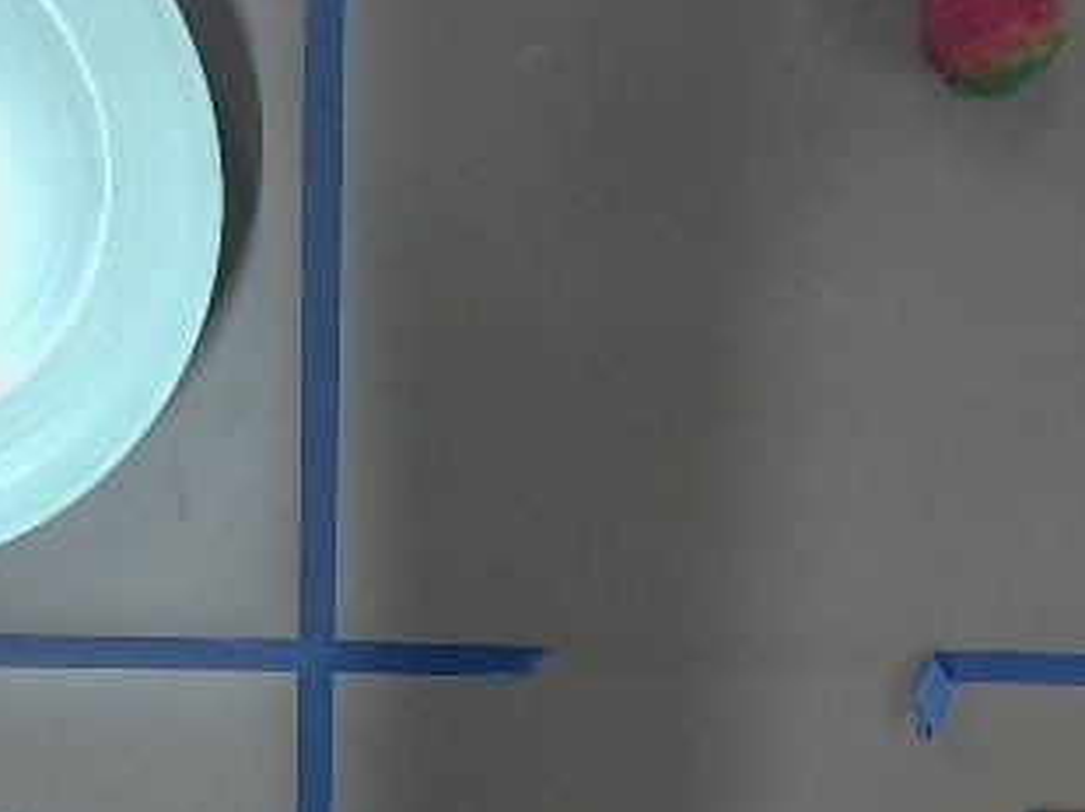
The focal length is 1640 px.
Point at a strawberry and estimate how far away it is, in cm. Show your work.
Location: (992, 26)
Endpoints: (922, 12), (1058, 12)
Span in pixels = 1058 - 922 = 136 px
Real span ≈ 2.9 cm
Distance = focal length * real span / span in pixels = 1640 * 2.9 / 136 = 35.0 cm
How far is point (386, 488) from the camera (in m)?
0.433
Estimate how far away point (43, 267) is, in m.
0.406
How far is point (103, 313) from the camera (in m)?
0.405
